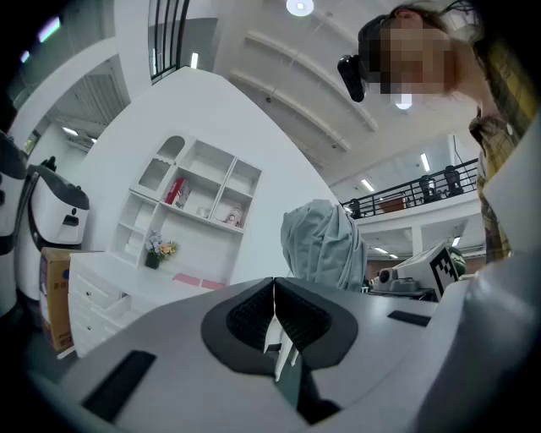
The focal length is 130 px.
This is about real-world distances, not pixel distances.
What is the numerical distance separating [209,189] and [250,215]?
0.50 m

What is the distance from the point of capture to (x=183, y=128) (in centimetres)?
112.4

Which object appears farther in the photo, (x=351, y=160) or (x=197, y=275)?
(x=351, y=160)

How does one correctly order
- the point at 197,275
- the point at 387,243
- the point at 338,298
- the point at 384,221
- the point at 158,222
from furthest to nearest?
the point at 387,243 → the point at 384,221 → the point at 197,275 → the point at 158,222 → the point at 338,298

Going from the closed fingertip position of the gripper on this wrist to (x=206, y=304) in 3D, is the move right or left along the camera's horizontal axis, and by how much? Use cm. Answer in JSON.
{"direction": "left", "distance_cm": 4.5}

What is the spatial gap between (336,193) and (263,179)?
6198 mm

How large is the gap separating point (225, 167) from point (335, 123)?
18.106 feet

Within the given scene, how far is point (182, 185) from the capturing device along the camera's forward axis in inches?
36.22

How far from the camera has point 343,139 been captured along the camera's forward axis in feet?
15.93

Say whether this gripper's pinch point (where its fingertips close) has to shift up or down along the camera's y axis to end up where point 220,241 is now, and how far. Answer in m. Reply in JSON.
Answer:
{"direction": "down", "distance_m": 0.190}

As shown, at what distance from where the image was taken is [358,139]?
4561mm

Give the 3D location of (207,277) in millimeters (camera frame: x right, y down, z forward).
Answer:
(-564, 557, 1008)

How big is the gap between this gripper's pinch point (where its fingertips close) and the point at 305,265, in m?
0.03

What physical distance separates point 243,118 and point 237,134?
0.36 metres

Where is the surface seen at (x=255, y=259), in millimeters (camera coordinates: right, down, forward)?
(-153, 443, 1249)

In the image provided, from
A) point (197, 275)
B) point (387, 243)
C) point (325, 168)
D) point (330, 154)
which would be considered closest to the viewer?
point (197, 275)

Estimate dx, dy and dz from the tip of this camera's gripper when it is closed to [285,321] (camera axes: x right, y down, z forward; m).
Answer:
(0.004, 0.033, -0.025)

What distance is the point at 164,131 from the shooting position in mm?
1010

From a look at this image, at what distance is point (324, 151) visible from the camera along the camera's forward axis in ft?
18.82

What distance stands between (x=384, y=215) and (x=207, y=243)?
4263 mm

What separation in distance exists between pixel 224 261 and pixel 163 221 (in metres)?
0.66

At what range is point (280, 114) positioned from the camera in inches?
173.96

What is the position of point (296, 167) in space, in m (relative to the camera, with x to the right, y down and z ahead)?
(0.375, -0.717, 1.802)

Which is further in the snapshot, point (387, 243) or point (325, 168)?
point (325, 168)

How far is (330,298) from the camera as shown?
64mm

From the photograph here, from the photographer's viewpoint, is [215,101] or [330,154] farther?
[330,154]

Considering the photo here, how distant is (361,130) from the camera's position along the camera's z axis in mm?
4160
